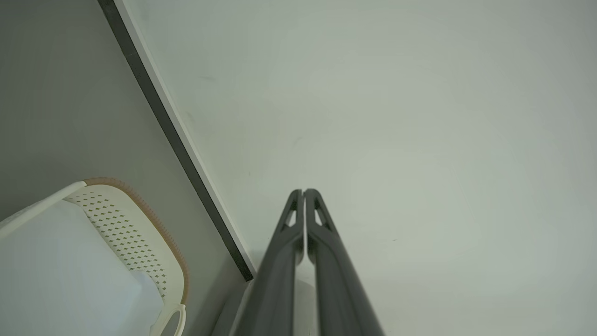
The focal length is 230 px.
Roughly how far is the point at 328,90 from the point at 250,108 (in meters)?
0.21

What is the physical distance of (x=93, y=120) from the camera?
1.549ft

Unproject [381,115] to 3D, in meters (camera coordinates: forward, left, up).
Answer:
(0.569, -0.207, 0.156)

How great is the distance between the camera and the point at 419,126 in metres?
0.57

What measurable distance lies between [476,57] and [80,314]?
892mm

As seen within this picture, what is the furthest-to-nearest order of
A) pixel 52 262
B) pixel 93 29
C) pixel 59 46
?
1. pixel 93 29
2. pixel 59 46
3. pixel 52 262

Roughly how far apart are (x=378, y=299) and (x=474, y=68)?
844 millimetres

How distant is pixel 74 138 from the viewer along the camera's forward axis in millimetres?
430

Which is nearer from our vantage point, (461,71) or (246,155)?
(461,71)

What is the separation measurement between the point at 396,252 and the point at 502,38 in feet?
2.11

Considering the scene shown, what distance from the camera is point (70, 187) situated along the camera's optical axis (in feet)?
0.89

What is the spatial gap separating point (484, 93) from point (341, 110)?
1.088ft

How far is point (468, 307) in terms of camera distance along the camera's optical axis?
34.13 inches

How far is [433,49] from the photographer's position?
48.7 centimetres

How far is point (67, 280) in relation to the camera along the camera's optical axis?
333 millimetres

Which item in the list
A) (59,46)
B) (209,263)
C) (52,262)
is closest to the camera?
(52,262)

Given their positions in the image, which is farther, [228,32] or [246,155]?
[246,155]

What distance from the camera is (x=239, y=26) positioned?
1.676 ft

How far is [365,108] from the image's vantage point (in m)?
0.57

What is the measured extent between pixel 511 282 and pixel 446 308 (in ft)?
0.82

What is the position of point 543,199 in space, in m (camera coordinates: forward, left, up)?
(0.616, -0.695, -0.063)

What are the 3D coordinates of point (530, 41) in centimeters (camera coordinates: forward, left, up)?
(45.3, -49.1, 29.1)

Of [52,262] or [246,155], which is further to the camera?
[246,155]
